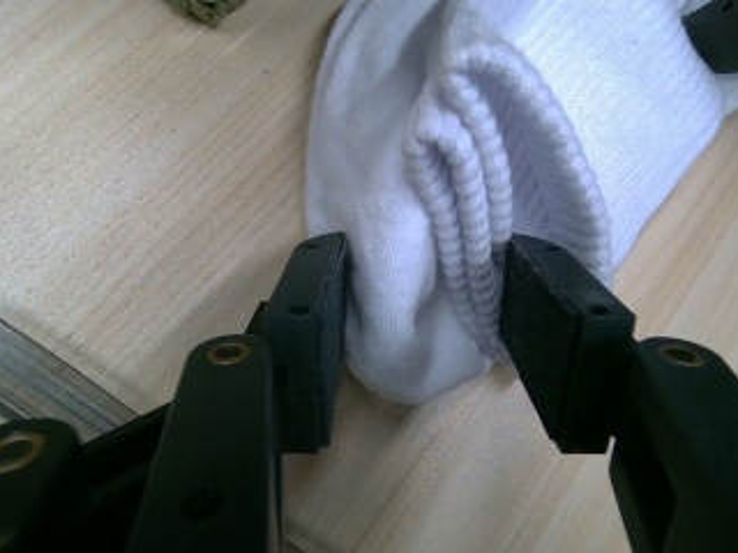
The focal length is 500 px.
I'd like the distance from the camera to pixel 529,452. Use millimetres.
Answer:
Depth: 118 millimetres.
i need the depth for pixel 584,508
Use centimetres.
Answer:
About 11.9 centimetres.
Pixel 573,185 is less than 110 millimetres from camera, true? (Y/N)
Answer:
Y
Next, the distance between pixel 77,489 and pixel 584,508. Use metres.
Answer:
approx 0.110 metres
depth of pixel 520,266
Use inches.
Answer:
Its depth is about 3.5 inches.
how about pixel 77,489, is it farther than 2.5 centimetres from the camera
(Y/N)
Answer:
Y
